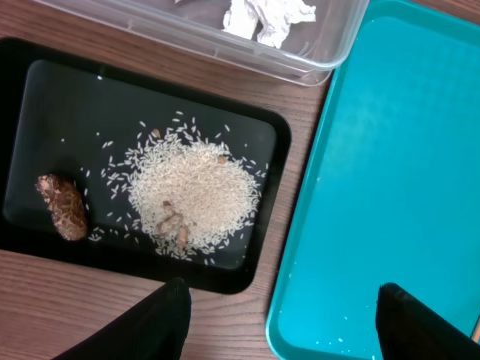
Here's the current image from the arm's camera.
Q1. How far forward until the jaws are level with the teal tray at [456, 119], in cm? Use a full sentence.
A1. Ignoring sideways offset, the teal tray at [456, 119] is ahead of the fingertips along the gripper's axis by 29.0 cm.

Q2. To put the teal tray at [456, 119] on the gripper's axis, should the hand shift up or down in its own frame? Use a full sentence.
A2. In the end effector's frame, pointing straight at the teal tray at [456, 119] requires the gripper to move down.

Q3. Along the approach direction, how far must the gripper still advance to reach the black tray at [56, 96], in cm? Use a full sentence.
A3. Ignoring sideways offset, the black tray at [56, 96] is ahead of the fingertips along the gripper's axis by 24.5 cm.

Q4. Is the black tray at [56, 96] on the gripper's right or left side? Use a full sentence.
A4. In the photo, the black tray at [56, 96] is found to the left of the gripper.

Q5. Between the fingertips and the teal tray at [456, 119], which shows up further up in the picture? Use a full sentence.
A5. In the picture, the teal tray at [456, 119] appears further up.

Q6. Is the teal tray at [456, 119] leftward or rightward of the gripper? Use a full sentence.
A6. Aligning the TCP with the teal tray at [456, 119] requires a shift to the right.

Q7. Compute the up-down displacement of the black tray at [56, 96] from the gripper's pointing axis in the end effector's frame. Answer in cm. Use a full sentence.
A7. In tool coordinates, the vertical delta from the gripper's pointing axis to the black tray at [56, 96] is 0.9 cm up.

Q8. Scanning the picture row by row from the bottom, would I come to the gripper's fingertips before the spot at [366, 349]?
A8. No.

